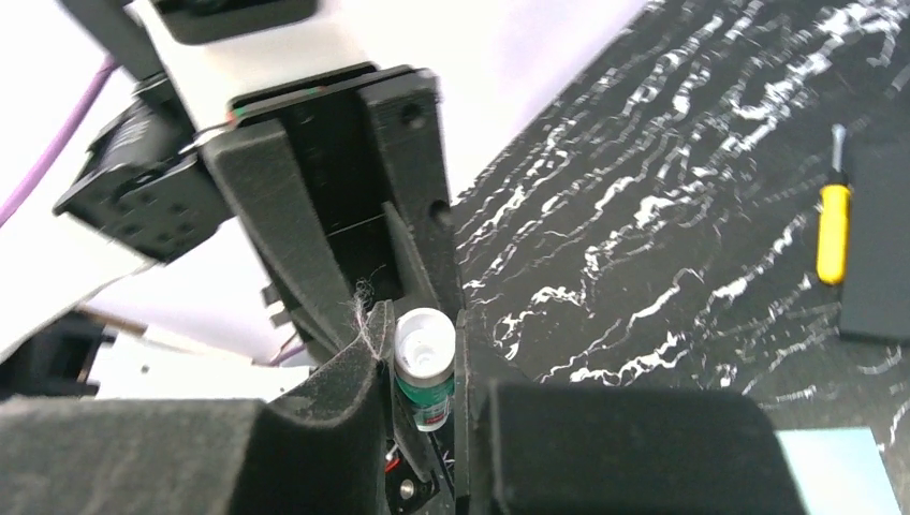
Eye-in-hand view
Query: how much do we shift the wrist sideways to center the fingers on the yellow-handled screwdriver seen at (835,192)
A) left 32 centimeters
B) right 32 centimeters
Result: B)
Query: Please report the distance between the lens and the yellow-handled screwdriver seen at (835,192).
A) 56 centimeters
B) 38 centimeters
Result: B)
